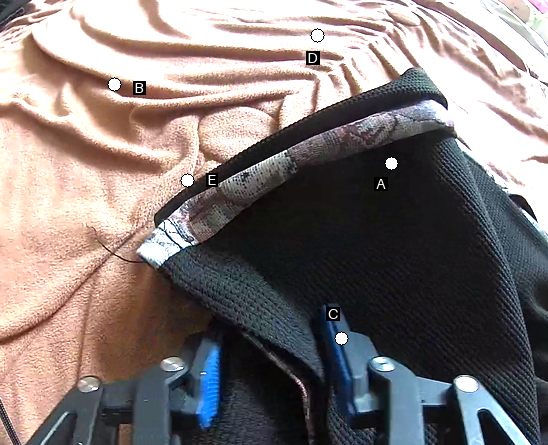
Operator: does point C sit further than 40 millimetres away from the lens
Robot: Yes
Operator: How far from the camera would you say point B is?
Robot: 183 millimetres
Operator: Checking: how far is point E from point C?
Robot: 110 millimetres
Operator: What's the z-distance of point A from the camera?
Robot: 124 millimetres
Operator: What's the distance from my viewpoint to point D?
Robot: 261 millimetres
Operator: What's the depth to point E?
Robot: 154 millimetres
